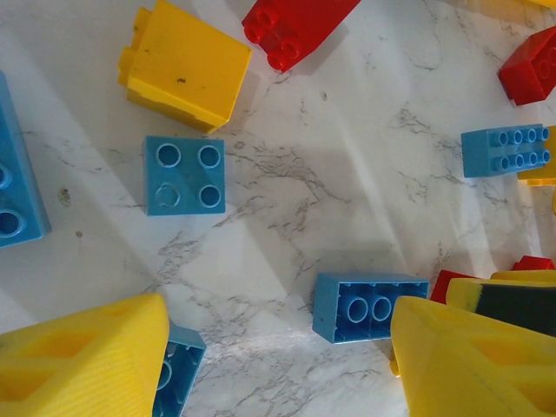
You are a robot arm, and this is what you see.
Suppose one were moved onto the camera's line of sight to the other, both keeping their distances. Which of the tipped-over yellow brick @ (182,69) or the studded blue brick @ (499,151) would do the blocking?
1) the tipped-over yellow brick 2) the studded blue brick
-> 1
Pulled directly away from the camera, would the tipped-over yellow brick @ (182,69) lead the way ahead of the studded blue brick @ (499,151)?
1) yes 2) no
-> 2
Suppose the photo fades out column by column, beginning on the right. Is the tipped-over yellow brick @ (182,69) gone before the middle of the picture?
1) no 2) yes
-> 1
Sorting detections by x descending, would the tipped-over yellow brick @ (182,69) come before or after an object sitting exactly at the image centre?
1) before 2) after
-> 2
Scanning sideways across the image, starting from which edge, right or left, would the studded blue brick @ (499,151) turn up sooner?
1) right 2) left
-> 1
